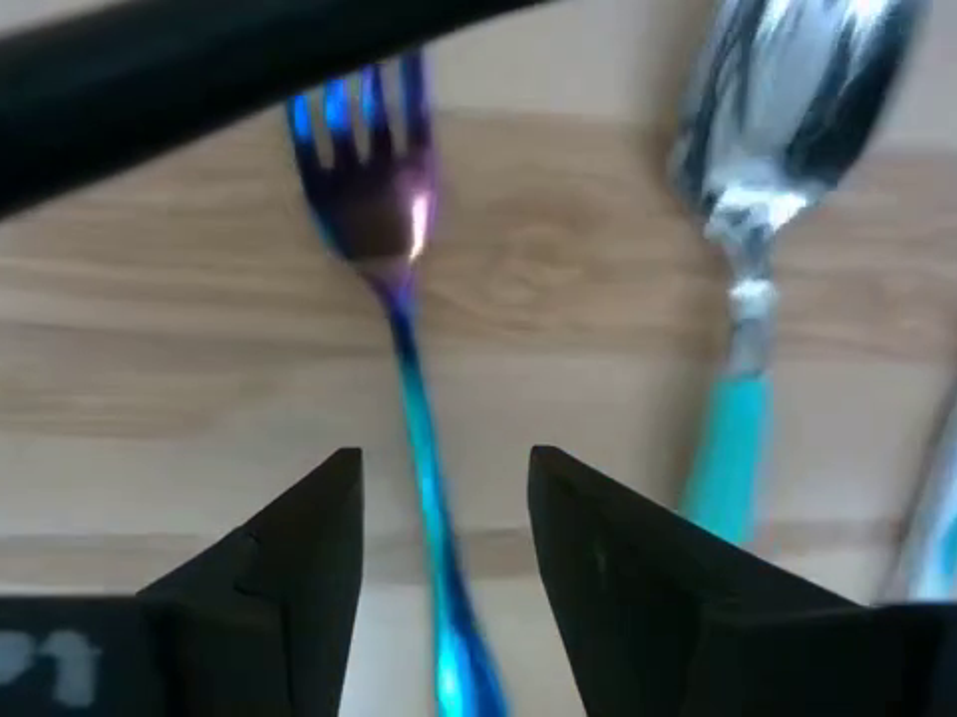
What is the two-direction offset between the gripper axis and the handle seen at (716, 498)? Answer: 6.9 cm to the right; 3.1 cm down
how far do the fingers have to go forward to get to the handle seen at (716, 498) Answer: Roughly 4.3 cm
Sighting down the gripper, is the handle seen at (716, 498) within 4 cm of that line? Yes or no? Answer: No
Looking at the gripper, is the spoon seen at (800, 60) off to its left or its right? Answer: Right
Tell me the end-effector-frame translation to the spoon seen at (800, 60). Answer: 6.3 cm to the right; 6.8 cm up; 3.2 cm forward
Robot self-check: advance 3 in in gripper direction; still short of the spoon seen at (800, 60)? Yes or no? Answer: No
